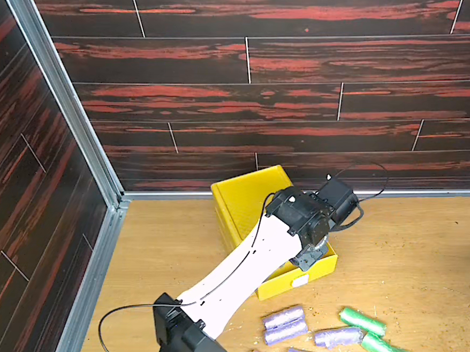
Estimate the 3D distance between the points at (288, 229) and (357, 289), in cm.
53.4
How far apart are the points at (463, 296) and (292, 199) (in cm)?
66.4
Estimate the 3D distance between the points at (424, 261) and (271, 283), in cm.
51.0
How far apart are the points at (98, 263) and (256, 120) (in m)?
0.604
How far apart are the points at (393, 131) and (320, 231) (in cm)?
63.0
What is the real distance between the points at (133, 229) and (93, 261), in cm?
14.3
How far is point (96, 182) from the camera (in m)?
1.176
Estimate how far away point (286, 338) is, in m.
0.915
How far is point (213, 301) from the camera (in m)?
0.509
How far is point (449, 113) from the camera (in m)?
1.026
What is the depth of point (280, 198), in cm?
56.7
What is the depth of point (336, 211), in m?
0.615
